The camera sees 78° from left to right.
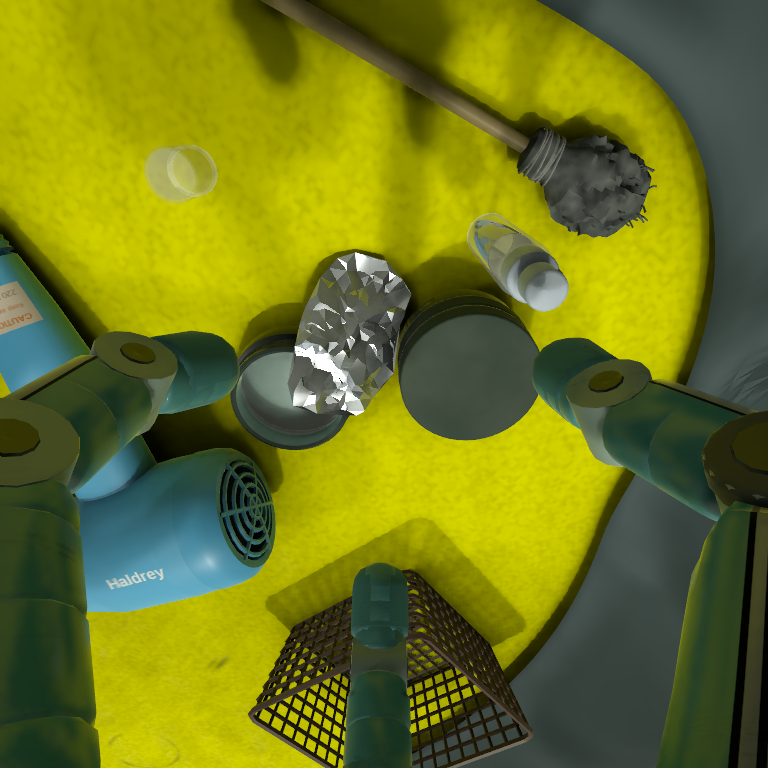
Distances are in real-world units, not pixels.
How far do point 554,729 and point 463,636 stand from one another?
0.158 m

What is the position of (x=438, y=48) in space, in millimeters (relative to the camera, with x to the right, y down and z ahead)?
(22, -135, 191)

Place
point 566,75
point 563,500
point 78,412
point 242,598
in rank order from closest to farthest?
point 78,412, point 566,75, point 563,500, point 242,598

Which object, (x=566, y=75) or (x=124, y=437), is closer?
(x=124, y=437)

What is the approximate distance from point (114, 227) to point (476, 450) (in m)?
0.221

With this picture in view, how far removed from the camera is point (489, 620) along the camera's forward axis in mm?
356

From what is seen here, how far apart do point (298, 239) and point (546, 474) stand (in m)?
0.199

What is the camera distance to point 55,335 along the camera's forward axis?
8.68 inches

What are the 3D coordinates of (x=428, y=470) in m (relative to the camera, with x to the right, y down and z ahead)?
(0.027, 0.053, 0.290)

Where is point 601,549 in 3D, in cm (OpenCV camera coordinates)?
(14.0, 10.6, 30.6)

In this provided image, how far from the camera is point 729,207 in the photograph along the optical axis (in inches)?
8.08

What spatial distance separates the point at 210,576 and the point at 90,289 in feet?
0.500

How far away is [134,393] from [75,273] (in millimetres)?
184

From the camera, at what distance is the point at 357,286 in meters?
0.229

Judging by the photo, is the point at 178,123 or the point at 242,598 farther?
the point at 242,598

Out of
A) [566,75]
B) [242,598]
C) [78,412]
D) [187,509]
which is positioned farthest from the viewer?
[242,598]

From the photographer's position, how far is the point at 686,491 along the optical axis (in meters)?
0.075

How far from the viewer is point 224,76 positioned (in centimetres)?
19.4

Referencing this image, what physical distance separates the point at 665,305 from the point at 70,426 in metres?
0.259

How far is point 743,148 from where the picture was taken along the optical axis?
19.1 centimetres

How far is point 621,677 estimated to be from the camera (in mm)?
363

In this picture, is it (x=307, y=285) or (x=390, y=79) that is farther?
(x=307, y=285)

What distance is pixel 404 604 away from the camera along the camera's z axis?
149 mm
